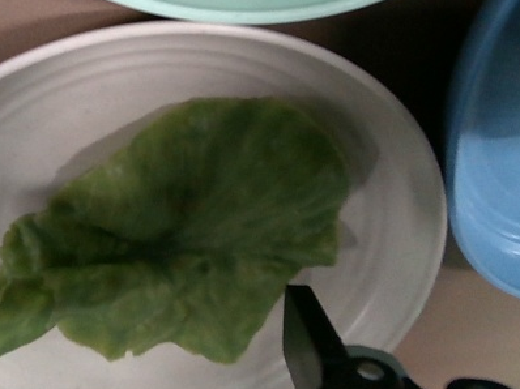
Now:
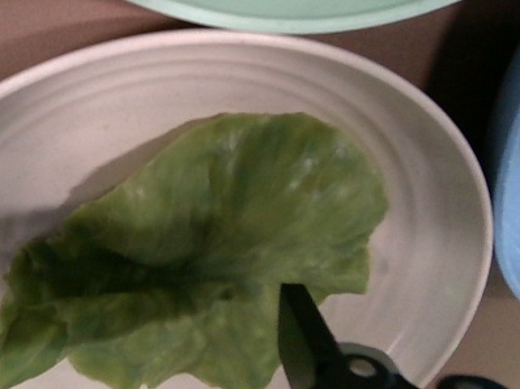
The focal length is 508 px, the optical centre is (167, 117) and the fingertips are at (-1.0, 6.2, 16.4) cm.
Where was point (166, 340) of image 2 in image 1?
[148, 308]
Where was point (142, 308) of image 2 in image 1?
[124, 277]
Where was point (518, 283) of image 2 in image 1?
[474, 255]
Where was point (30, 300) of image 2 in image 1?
[21, 272]
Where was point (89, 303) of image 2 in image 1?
[74, 273]
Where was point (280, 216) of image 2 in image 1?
[251, 193]
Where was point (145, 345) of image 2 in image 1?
[128, 312]
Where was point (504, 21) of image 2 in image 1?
[448, 9]
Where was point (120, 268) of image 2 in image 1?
[104, 241]
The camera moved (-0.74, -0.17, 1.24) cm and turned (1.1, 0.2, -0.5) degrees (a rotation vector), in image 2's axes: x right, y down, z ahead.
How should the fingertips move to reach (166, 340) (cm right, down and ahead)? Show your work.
Match in image 1: (148, 308)
Lens distortion: small
Corrected for the turn = (148, 308) rotated by (-1.1, -0.2, 0.5) degrees = (144, 319)
Shift in x = 144 - 166 = -22 px
Pixels from centre = 144 - 167 = -23 px
Depth = (focal length · move right - pixels from centre · move ahead) / shift = (508 · (-0.74) - (-23) · 1.24) / (-22) = (-375.92 - (-28.52)) / (-22) = -347.4 / (-22) = 15.8 cm
Right of the camera = (x - centre x) · depth / focal length = (166 - 167) · 15.8 / 508 = 0.0 cm
Down from the camera = (y - centre y) · depth / focal length = (340 - 117) · 15.8 / 508 = 6.9 cm
From the fingertips = (right, down, depth) - fingertips = (0.0, 6.9, 15.8) - (-1.0, 6.2, 16.4) = (1.0, 0.7, -0.6) cm
Would the fingertips close on that exact spot? yes
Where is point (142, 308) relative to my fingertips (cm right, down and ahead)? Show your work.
Match in image 1: (124, 277)
Lens distortion: small
Corrected for the turn = (124, 277) rotated by (-1.1, -0.2, 0.5) degrees = (120, 287)
Shift in x = 120 - 142 = -22 px
Pixels from centre = 120 - 167 = -47 px
Depth = (focal length · move right - pixels from centre · move ahead) / shift = (508 · (-0.74) - (-47) · 1.24) / (-22) = (-375.92 - (-58.28)) / (-22) = -317.64 / (-22) = 14.4 cm
Right of the camera = (x - centre x) · depth / focal length = (142 - 167) · 14.4 / 508 = -0.7 cm
Down from the camera = (y - centre y) · depth / focal length = (308 - 117) · 14.4 / 508 = 5.4 cm
From the fingertips = (right, down, depth) - fingertips = (-0.7, 5.4, 14.4) - (-1.0, 6.2, 16.4) = (0.3, -0.8, -2.0) cm
Would the fingertips close on that exact spot? yes
